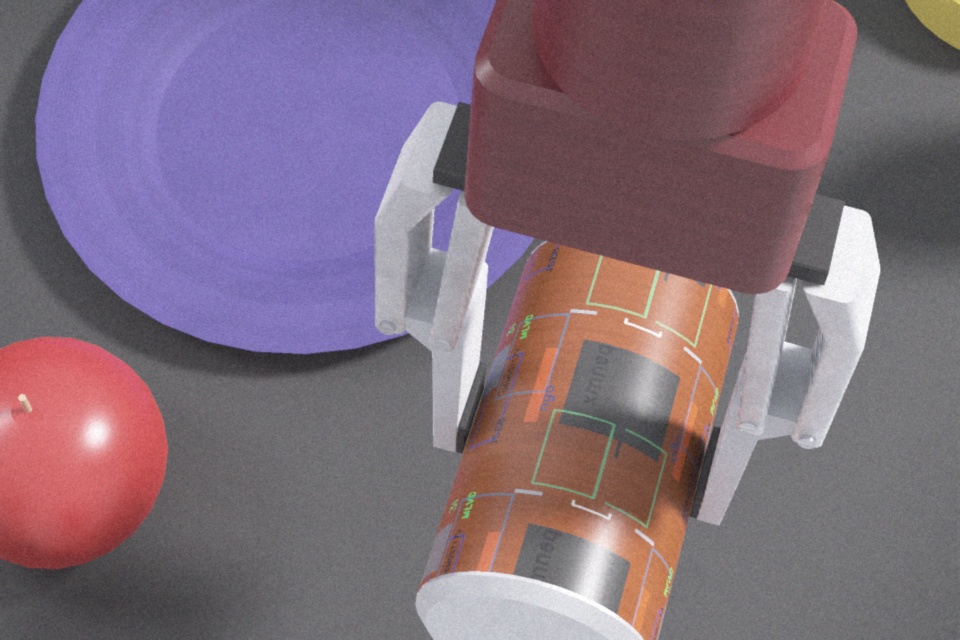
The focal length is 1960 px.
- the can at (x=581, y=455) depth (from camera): 52.3 cm
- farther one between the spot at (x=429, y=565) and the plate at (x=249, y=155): The plate at (x=249, y=155)
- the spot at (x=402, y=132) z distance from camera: 81.3 cm
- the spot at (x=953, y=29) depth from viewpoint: 82.4 cm
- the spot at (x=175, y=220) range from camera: 79.2 cm
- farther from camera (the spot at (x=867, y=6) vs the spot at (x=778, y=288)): The spot at (x=867, y=6)
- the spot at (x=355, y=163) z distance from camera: 80.6 cm
